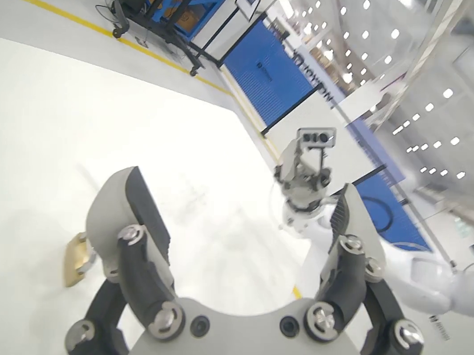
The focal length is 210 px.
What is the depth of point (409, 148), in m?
4.66
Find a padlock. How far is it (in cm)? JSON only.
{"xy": [77, 258], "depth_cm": 19.2}
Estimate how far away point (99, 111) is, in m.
0.34
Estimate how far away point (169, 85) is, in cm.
211.1
